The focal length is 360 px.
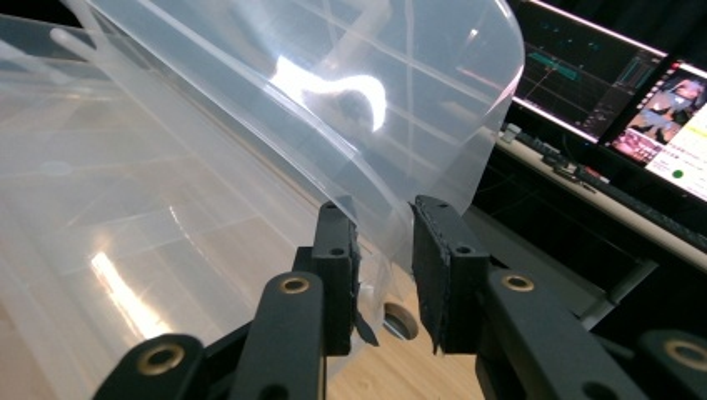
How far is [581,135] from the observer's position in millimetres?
1391

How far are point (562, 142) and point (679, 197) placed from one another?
1.402ft

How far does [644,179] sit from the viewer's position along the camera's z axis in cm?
133.3

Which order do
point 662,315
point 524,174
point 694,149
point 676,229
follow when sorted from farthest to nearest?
point 662,315 → point 694,149 → point 676,229 → point 524,174

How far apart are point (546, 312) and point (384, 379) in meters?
0.29

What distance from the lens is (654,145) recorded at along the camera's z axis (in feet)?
4.19

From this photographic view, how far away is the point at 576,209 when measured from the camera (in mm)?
941

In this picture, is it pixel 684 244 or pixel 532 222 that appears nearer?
pixel 684 244

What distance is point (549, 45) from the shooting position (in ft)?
4.54

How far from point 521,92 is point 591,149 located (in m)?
0.35

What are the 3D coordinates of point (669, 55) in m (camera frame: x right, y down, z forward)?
(1.073, -0.489, 1.221)

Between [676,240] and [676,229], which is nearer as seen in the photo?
[676,240]

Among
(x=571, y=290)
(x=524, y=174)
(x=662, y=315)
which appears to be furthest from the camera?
(x=662, y=315)

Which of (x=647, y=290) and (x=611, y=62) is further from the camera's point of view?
(x=647, y=290)

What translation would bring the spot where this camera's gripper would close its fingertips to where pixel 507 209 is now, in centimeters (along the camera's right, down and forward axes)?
(76.0, 3.9, 168.3)

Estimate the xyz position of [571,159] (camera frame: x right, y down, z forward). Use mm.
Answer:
(868, -163, 1433)

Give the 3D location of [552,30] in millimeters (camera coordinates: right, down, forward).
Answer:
(762, -645, 1370)

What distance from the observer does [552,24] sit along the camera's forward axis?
1.37 metres

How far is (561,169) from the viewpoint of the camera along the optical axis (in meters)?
1.17

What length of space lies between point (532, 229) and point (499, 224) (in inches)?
11.56

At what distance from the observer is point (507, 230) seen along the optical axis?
5.212ft

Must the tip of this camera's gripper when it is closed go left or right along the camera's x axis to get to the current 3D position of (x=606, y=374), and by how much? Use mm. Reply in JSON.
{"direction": "right", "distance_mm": 25}

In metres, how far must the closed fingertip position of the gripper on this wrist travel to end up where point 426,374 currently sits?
0.29

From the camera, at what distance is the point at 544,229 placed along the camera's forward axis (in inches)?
68.97

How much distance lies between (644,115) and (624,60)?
20.9 cm

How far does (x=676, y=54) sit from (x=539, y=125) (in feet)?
1.51

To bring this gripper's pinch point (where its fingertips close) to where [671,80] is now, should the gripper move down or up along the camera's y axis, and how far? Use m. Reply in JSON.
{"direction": "up", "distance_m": 0.413}
